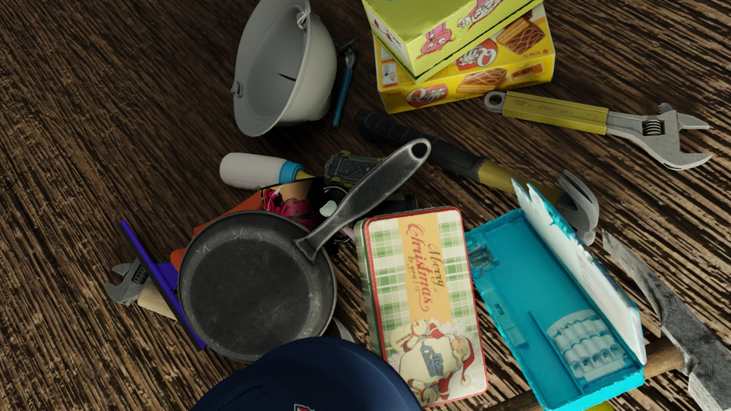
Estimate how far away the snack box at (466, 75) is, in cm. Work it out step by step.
Edge pixels: (376, 77), (552, 41)
Actual span parallel to the image plane ~ 24.7 cm
Span in the image = sqrt((552 - 376)**2 + (77 - 41)**2) = 180 px
Focal length ~ 520 px
Depth = focal length * actual span / span in the image = 520 * 24.7 / 180 = 71.4 cm
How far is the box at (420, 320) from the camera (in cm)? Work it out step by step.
Edge pixels: (405, 212), (436, 405)
Actual span parallel to the image plane ~ 20.8 cm
Span in the image = sqrt((436 - 405)**2 + (405 - 212)**2) = 195 px
Depth = focal length * actual span / span in the image = 520 * 20.8 / 195 = 55.5 cm
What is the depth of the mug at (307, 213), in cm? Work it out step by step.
Edge pixels: (265, 187), (346, 242)
Actual span parallel to the image plane ~ 12.3 cm
Span in the image = sqrt((346 - 265)**2 + (242 - 187)**2) = 98 px
Depth = focal length * actual span / span in the image = 520 * 12.3 / 98 = 65.3 cm
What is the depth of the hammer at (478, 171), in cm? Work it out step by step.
Edge pixels: (359, 109), (597, 221)
Actual span parallel to the image plane ~ 32.2 cm
Span in the image = sqrt((597 - 359)**2 + (221 - 109)**2) = 263 px
Depth = focal length * actual span / span in the image = 520 * 32.2 / 263 = 63.7 cm
